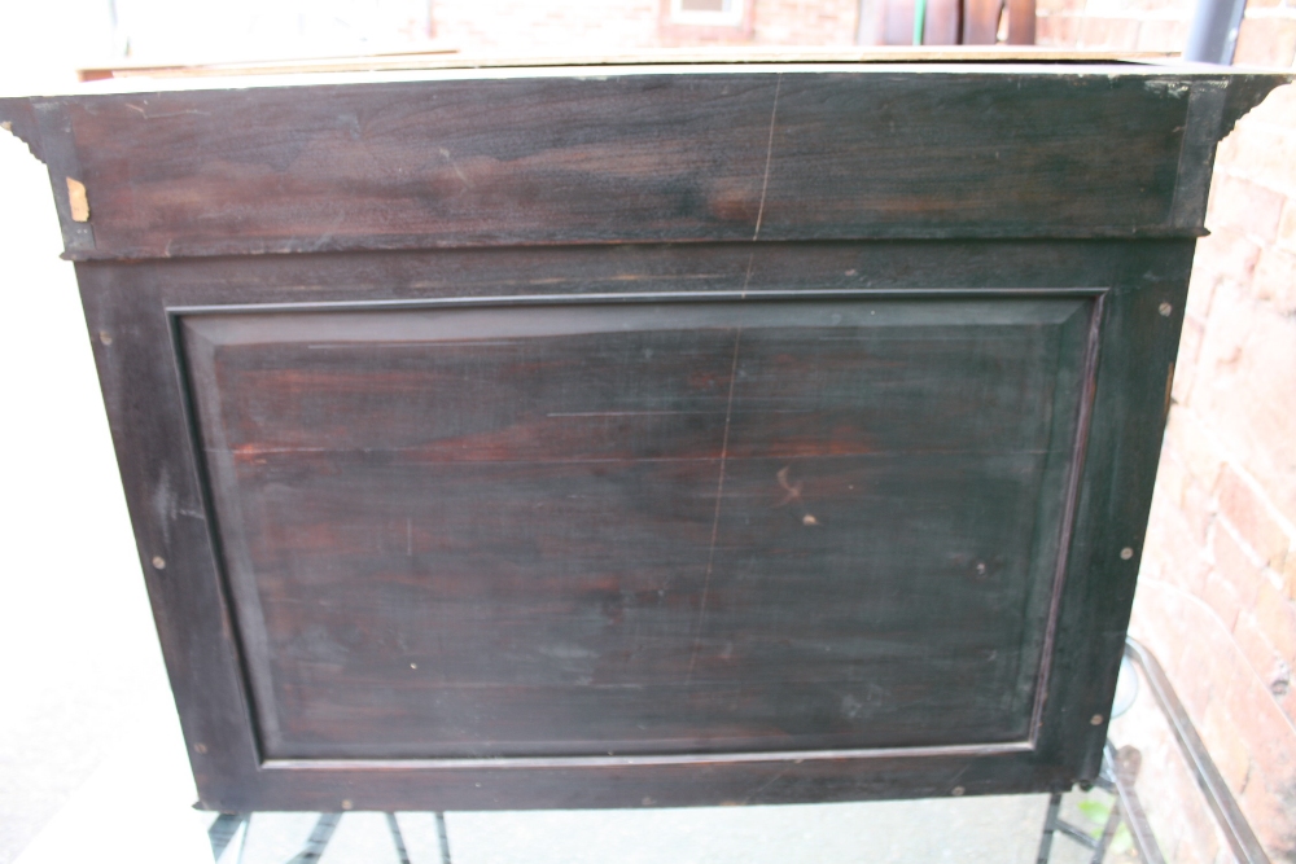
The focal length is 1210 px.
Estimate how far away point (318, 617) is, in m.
1.151
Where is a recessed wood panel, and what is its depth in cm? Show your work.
Location: (642, 523)
Edges: (220, 530), (1063, 511)
Size in pixels = √((1063 - 220)² + (530 - 511)²) = 843 px
Actual size ≈ 78.0 cm
Depth = focal length · actual size / size in pixels = 1210 · 78.0 / 843 = 112.0 cm
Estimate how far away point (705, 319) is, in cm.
106.2
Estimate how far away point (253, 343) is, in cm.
106.8
